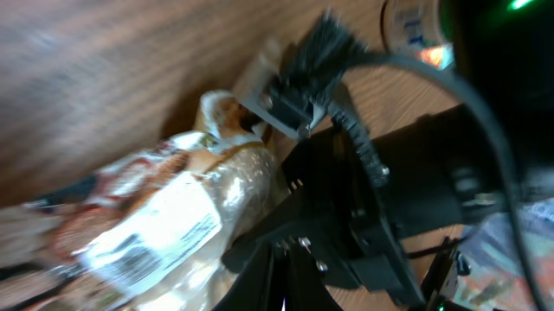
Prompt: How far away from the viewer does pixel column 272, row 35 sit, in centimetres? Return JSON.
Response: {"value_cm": 21.4}

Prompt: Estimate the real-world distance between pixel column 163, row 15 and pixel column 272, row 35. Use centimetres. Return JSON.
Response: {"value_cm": 8.2}

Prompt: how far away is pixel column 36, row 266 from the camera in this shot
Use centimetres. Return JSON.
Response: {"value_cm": 11.2}

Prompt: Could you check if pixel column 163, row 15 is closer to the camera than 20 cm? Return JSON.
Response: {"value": true}

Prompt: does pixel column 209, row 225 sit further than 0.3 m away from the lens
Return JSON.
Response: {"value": false}

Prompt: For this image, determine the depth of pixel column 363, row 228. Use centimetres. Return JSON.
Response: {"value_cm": 11.5}

